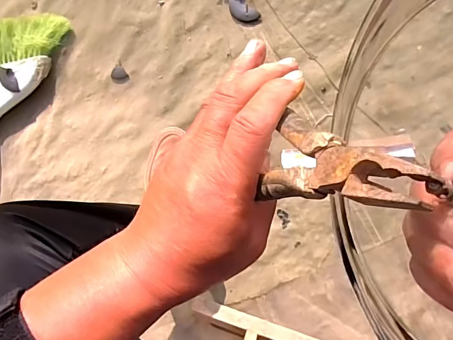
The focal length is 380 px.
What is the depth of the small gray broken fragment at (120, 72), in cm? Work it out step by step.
Opposite edges: (114, 66), (126, 82)
Real size ≈ 3.8 cm
Size in pixels = √((126 − 114)² + (82 − 66)²) = 20 px
Distance = focal length × real size / size in pixels = 380 × 3.8 / 20 = 72.2 cm
